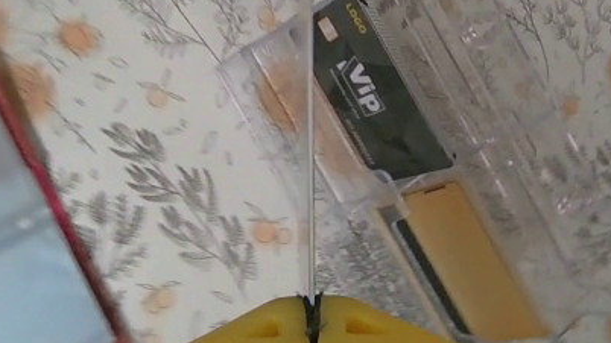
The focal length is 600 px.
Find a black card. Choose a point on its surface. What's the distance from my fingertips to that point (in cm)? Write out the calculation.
Where the fingertips would meet: pixel (311, 328), depth ≈ 9.3 cm
Black card: pixel (354, 72), depth ≈ 28.8 cm
Forward = object depth - fingertip depth = 28.8 - 9.3 = 19.5 cm
Right of the fingertips ≈ 2.3 cm
Down from the fingertips ≈ -5.0 cm
Straight-line distance = √(forward² + right² + down²) = √(19.5² + 2.3² + (-5.0)²) = 20.3 cm
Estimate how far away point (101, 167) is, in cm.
28.8
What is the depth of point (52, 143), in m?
0.28
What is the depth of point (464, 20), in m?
0.39
